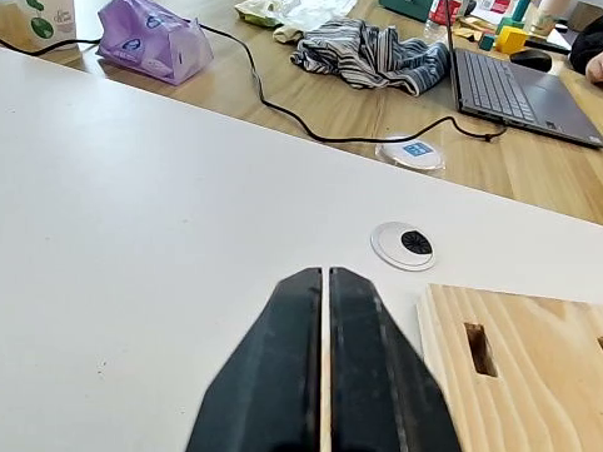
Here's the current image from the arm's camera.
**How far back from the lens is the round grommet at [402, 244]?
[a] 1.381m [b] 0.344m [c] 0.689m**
b

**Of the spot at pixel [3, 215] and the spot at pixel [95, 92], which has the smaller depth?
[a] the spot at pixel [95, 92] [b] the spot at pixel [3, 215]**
b

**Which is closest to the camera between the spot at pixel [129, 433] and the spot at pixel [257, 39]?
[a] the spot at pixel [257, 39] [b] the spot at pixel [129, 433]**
b

